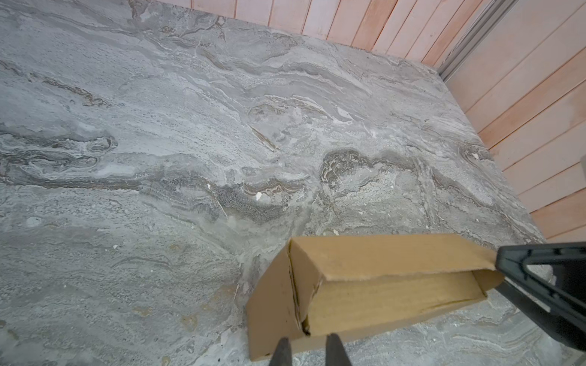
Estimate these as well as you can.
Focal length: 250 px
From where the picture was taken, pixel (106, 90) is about 34.9 centimeters away.
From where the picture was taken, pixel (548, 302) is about 13.6 centimeters away.
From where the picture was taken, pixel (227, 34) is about 49.4 centimeters away.
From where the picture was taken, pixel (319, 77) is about 52.6 centimeters away.
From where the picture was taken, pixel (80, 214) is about 26.4 centimeters away.
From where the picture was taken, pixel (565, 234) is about 53.2 centimeters away.
